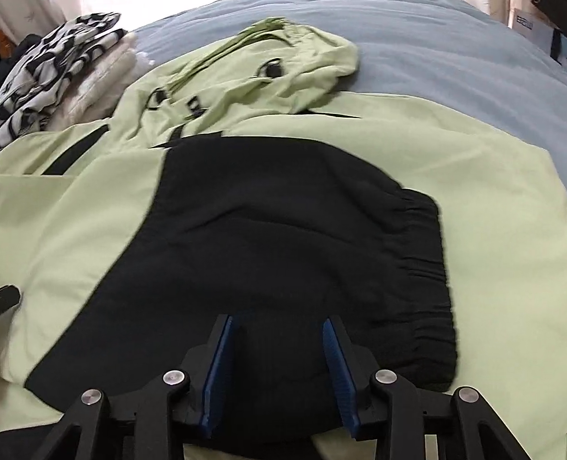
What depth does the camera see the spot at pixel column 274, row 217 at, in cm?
18.3 centimetres
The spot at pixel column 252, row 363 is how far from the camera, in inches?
4.7 inches
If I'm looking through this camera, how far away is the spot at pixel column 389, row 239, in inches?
7.0 inches
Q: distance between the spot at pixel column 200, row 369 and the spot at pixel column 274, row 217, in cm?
11.6 centimetres
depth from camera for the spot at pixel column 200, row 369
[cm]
8.2 centimetres
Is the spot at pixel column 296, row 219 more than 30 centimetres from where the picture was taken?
No
